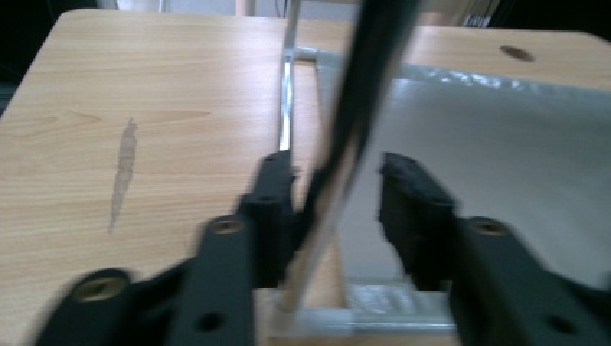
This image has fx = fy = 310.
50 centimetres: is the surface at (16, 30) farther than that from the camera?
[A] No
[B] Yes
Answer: B
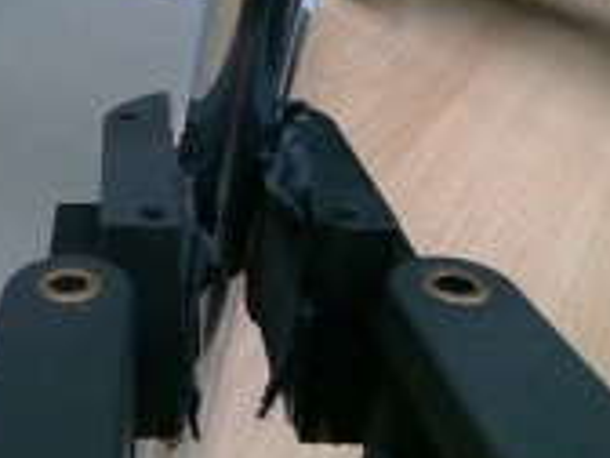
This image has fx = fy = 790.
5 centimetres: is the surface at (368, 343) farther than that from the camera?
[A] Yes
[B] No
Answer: A
